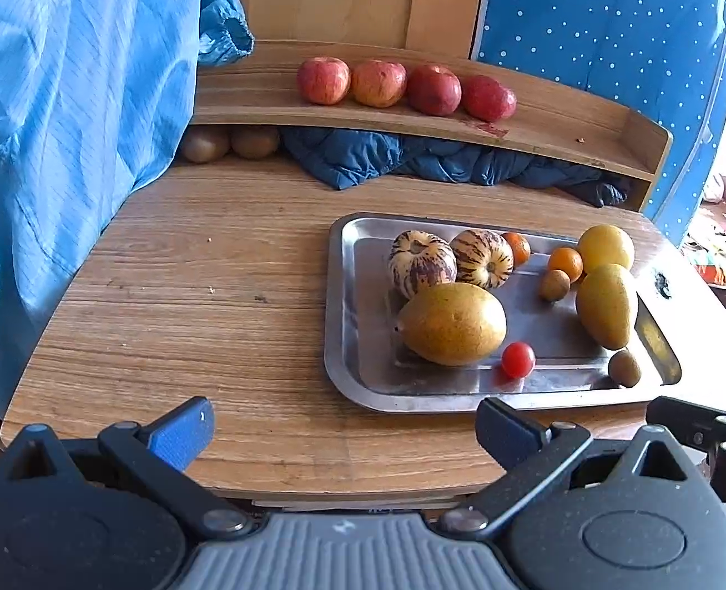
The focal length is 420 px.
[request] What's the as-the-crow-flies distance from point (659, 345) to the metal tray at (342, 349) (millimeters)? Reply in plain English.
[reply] The distance of point (659, 345) from the metal tray at (342, 349) is about 283 mm.
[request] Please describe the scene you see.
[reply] A wooden table holds a shiny tray with several fruits on it, including large yellow ones, two striped ones and some small round ones. Behind it, four red fruits sit in a row on a low curved wooden shelf, with dark blue fabric tucked underneath. Blue cloth hangs on both sides, and two gripper jaws are visible at the bottom.
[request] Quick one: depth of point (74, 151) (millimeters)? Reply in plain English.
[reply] The camera sees point (74, 151) at a depth of 265 mm.
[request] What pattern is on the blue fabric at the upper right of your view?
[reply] Small white dots
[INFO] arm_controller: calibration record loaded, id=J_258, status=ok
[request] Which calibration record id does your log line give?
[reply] J_258
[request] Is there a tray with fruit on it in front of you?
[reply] Yes, there is.
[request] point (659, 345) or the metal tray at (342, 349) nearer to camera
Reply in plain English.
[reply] Between point (659, 345) and the metal tray at (342, 349), the one closer to the camera is the metal tray at (342, 349).
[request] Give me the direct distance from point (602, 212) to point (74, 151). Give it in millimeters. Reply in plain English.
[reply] The distance from point (602, 212) to point (74, 151) is 609 mm.
